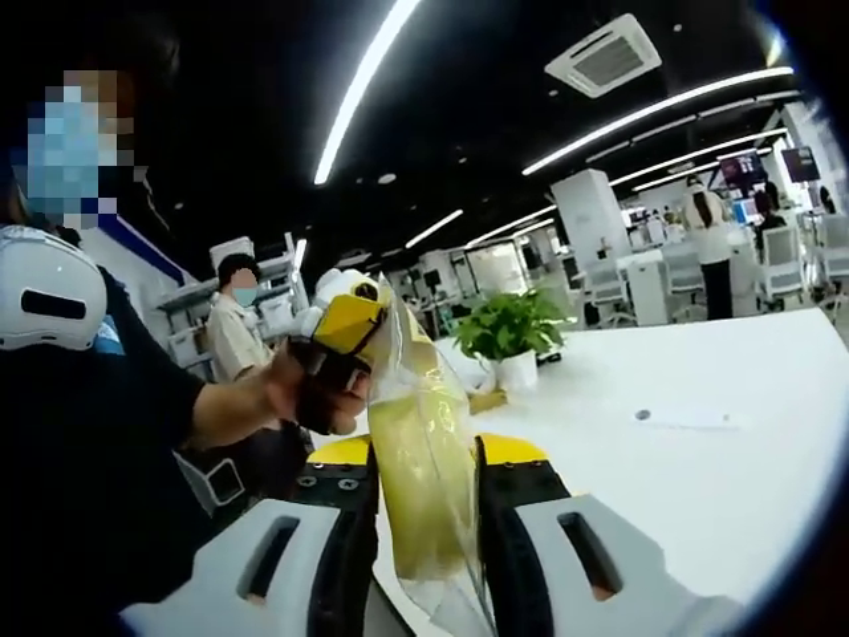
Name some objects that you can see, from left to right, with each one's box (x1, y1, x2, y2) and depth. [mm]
1. black monitor: [424, 271, 442, 289]; 5618 mm
2. green potted plant: [455, 291, 564, 391]; 784 mm
3. white office chair: [585, 259, 637, 328]; 2830 mm

